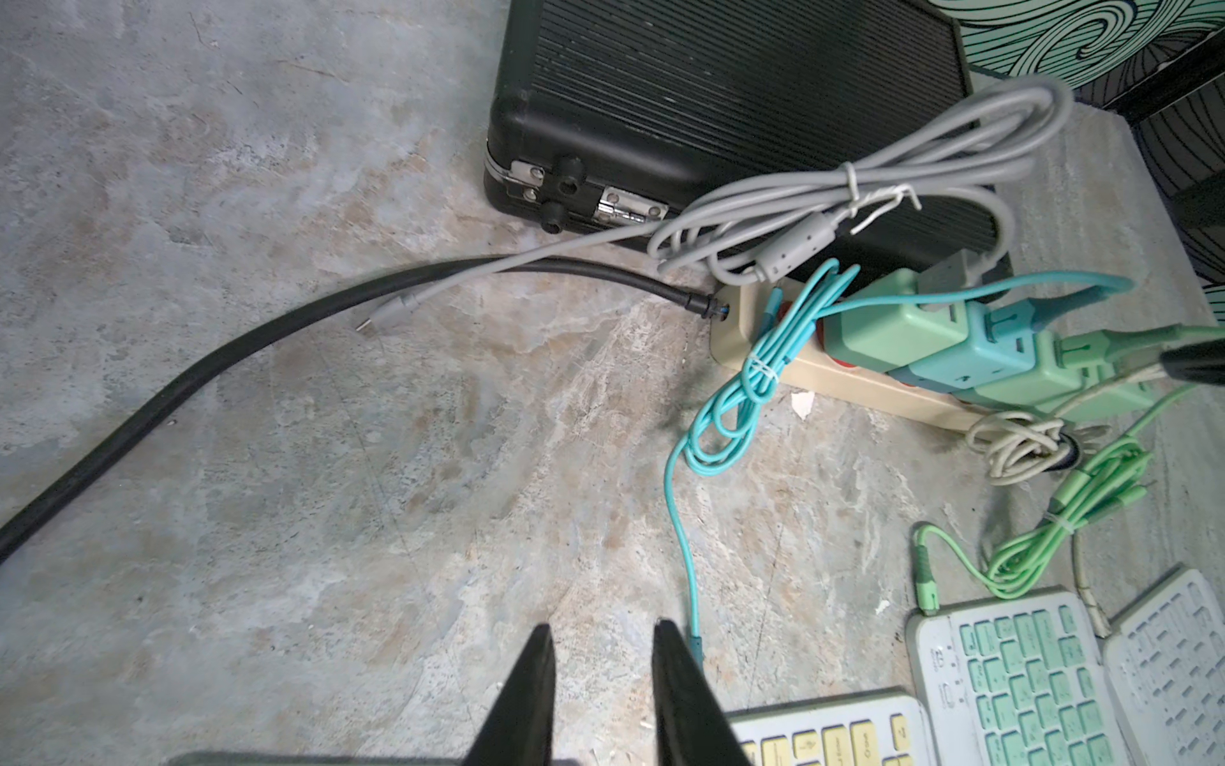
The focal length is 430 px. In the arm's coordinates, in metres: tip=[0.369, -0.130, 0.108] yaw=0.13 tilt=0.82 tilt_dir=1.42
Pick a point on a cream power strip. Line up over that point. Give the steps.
Cream power strip: at (861, 387)
Going straight down, the gripper lands at: (539, 588)
Error right in the image: about 0.177 m
Error up in the image: about 0.097 m
Image right, in the arm's axes = (cos(yaw), sin(yaw)) = (cos(0.13), sin(0.13)) = (0.992, 0.130)
Image up, in the arm's axes = (-sin(yaw), cos(yaw)) = (-0.130, 0.992)
Move = error right * image right + error up * image up = 0.177 * (0.992, 0.130) + 0.097 * (-0.130, 0.992) = (0.163, 0.119) m
Target = tip + move = (0.369, -0.130) + (0.163, 0.119) = (0.532, -0.011) m
Length of the move = sqrt(0.163^2 + 0.119^2) = 0.202 m
Lined up before the move (within 0.02 m)? 0.202 >= 0.02, so no
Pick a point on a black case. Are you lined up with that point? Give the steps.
Black case: at (657, 99)
Going straight down, the gripper lands at: (539, 588)
Error right in the image: about 0.034 m
Error up in the image: about 0.195 m
Image right, in the arm's axes = (cos(yaw), sin(yaw)) = (cos(0.13), sin(0.13)) = (0.992, 0.130)
Image up, in the arm's axes = (-sin(yaw), cos(yaw)) = (-0.130, 0.992)
Move = error right * image right + error up * image up = 0.034 * (0.992, 0.130) + 0.195 * (-0.130, 0.992) = (0.008, 0.198) m
Target = tip + move = (0.369, -0.130) + (0.008, 0.198) = (0.377, 0.068) m
Length of the move = sqrt(0.008^2 + 0.198^2) = 0.198 m
Lined up (within 0.02 m)? 0.198 >= 0.02, so no
